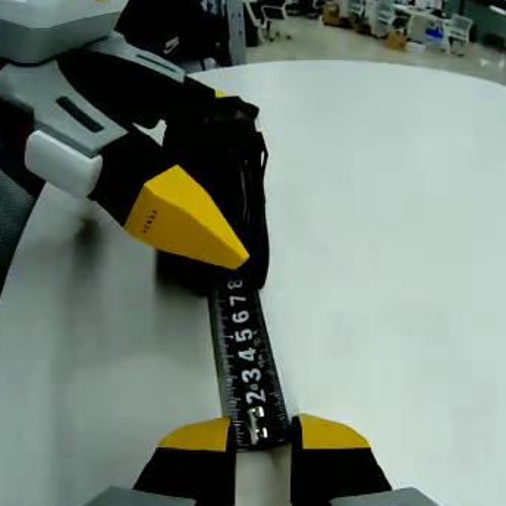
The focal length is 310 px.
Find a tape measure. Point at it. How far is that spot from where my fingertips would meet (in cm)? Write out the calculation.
Where the fingertips would meet: pixel (272, 406), depth: about 12.5 cm
Tape measure: pixel (250, 385), depth: about 11.6 cm
Ahead = object depth - fingertip depth = 11.6 - 12.5 = -0.9 cm
Right of the fingertips: about -0.9 cm
Down from the fingertips: about -1.4 cm
Total distance = sqrt(ahead^2 + right^2 + down^2) = sqrt((-0.9)^2 + (-0.9)^2 + (-1.4)^2) = 1.9 cm
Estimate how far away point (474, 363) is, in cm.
12.7
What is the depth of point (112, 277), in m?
0.180
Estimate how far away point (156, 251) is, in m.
0.193
